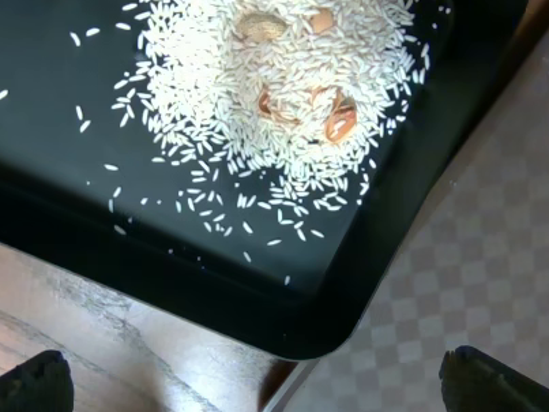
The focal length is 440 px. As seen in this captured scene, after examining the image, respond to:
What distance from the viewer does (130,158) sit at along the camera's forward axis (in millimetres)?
206

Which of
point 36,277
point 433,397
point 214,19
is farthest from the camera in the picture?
point 433,397

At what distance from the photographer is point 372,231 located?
208 mm

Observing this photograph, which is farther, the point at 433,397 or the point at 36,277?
the point at 433,397

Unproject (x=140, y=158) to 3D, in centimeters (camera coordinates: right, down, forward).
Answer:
(-6.3, -2.2, 20.6)

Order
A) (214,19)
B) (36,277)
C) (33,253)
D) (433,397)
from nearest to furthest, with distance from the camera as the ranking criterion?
(33,253)
(214,19)
(36,277)
(433,397)

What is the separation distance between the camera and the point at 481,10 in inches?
7.67

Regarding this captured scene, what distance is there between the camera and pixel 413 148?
207mm

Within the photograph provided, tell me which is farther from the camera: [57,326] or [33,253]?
[57,326]

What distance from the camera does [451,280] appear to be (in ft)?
0.754

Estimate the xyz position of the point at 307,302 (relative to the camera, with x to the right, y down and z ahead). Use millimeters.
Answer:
(16, 49, 224)

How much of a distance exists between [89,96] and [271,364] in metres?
0.164

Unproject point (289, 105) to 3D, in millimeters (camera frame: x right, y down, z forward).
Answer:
(7, -45, 202)

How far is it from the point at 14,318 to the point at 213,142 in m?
0.139

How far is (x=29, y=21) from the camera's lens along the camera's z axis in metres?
0.192

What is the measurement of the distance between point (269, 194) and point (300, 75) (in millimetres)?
56

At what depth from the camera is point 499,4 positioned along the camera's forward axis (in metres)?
0.183

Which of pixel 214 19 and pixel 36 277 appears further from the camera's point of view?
pixel 36 277

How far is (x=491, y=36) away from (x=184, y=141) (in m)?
0.138

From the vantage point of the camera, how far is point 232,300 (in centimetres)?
21.0

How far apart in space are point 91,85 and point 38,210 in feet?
0.211

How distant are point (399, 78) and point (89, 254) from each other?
16.1 centimetres

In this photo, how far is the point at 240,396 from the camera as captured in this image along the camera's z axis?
240 millimetres
